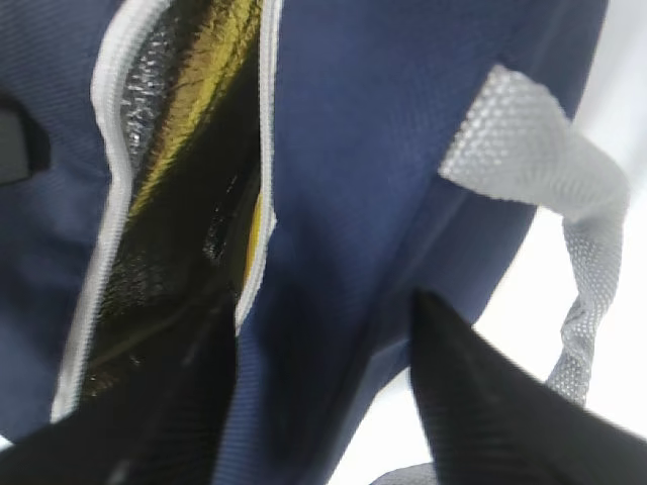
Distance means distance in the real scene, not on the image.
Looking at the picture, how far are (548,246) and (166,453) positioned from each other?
26.3 cm

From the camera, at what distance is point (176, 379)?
81 millimetres

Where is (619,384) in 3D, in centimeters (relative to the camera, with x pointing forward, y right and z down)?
(27.4, 16.1, 8.8)

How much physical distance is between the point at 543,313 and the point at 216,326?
23.9 centimetres

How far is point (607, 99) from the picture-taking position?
277 mm

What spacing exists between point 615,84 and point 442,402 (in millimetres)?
251

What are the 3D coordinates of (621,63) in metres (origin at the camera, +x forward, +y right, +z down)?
(0.274, 0.162, -0.088)

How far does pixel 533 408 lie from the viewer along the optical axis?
0.238 feet

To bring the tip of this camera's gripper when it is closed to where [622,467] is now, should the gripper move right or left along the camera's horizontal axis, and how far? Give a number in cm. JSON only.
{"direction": "right", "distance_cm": 3.5}

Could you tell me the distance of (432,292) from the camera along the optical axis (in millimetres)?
120

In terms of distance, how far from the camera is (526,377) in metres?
0.08

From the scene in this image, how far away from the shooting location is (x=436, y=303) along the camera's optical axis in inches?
4.31

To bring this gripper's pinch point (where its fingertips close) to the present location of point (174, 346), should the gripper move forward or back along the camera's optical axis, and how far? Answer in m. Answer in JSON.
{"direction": "back", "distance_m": 0.029}

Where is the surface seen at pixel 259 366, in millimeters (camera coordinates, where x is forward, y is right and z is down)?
(119, -16, 34)

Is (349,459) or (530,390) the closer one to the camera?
(530,390)

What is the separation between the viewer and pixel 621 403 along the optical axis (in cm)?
27.3

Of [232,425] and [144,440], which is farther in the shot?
[232,425]

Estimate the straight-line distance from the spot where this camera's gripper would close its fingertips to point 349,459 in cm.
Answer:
24.4

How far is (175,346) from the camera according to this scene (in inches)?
3.63

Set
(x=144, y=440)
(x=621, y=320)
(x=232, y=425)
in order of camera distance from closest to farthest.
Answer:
(x=144, y=440), (x=232, y=425), (x=621, y=320)

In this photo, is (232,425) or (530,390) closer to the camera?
(530,390)

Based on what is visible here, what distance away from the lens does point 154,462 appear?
0.07m

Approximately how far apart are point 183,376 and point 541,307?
25.4cm

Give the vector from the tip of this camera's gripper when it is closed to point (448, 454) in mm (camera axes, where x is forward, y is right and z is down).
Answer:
(-28, 24, 18)

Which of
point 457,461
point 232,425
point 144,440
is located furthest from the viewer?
point 232,425

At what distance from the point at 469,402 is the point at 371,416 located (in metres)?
0.26
